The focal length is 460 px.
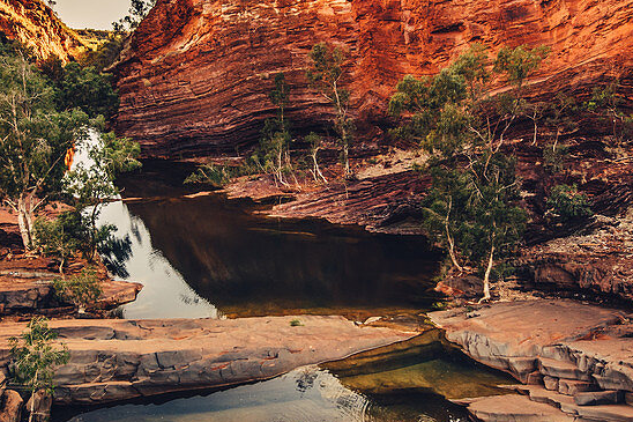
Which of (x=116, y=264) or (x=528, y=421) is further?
(x=116, y=264)

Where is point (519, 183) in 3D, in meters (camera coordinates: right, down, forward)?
(10.78, -1.49, 26.77)

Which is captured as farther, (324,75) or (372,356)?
(324,75)

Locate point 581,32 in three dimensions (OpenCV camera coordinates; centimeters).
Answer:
(1982, -1362, 3834)

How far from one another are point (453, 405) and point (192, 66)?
49.6 meters

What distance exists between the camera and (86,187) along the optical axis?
22934mm

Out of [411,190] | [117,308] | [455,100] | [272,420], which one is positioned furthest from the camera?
[411,190]

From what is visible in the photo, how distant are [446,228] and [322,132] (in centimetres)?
3134

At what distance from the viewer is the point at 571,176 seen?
35.2 metres

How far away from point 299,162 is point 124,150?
32.5m

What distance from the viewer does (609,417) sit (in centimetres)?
1355

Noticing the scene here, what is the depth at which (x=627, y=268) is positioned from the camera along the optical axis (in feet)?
74.8

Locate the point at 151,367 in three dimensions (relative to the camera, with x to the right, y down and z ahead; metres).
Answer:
(-6.00, 5.56, 15.52)

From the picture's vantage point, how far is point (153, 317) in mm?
21460

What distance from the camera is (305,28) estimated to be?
172 ft

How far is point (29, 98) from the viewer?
27010 millimetres

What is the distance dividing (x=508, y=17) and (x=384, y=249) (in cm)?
2544

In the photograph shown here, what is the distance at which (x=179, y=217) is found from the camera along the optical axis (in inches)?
1659

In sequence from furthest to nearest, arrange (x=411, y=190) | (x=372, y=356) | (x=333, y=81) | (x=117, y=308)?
(x=333, y=81) > (x=411, y=190) > (x=117, y=308) > (x=372, y=356)

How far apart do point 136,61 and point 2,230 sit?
3966cm

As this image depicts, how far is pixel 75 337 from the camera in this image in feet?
53.1

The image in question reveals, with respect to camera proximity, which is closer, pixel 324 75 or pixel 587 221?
pixel 587 221

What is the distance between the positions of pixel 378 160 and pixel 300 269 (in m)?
24.5
